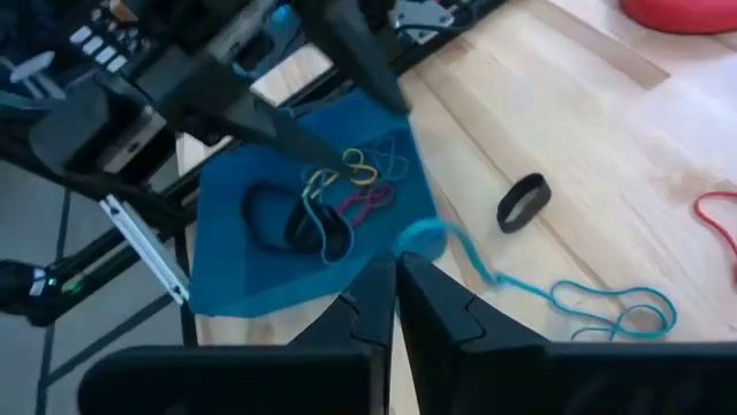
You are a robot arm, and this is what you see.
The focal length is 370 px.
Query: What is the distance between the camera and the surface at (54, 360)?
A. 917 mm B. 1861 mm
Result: B
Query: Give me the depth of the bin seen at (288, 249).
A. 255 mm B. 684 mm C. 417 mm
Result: C
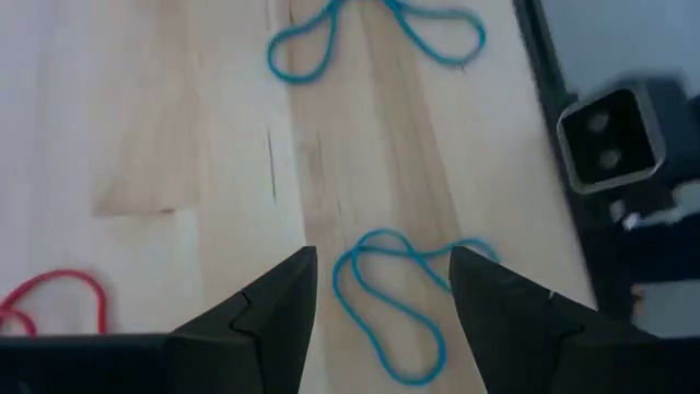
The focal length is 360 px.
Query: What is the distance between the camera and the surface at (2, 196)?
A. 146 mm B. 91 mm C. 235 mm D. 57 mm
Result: A
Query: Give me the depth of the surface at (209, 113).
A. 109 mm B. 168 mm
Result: B
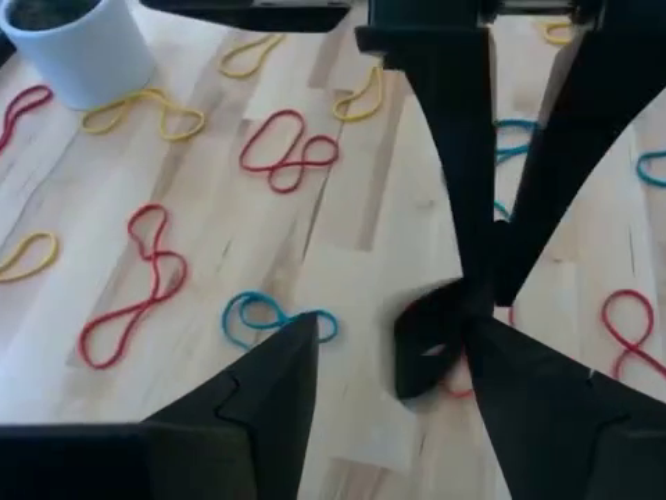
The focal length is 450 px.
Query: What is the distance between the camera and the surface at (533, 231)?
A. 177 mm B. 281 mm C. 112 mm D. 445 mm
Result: C
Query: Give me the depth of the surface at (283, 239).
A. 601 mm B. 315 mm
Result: B
